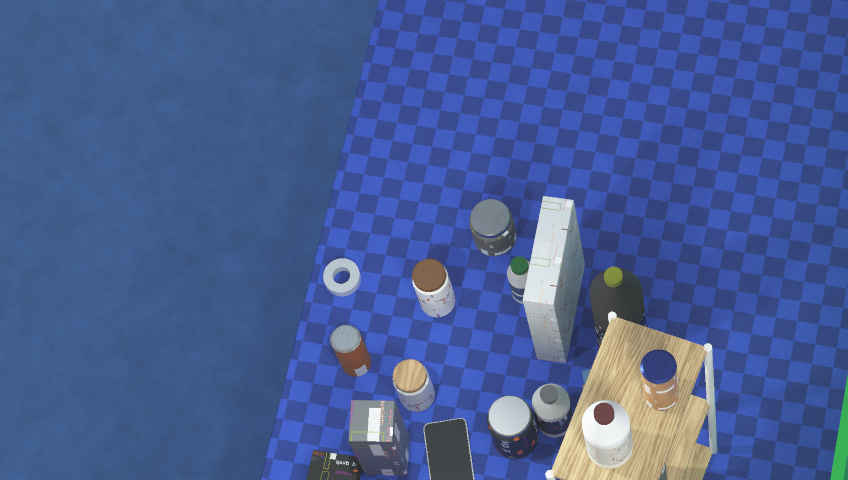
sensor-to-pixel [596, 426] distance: 3.57 m
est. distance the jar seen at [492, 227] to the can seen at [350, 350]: 0.34 m
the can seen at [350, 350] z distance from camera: 4.23 m
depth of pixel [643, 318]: 4.17 m
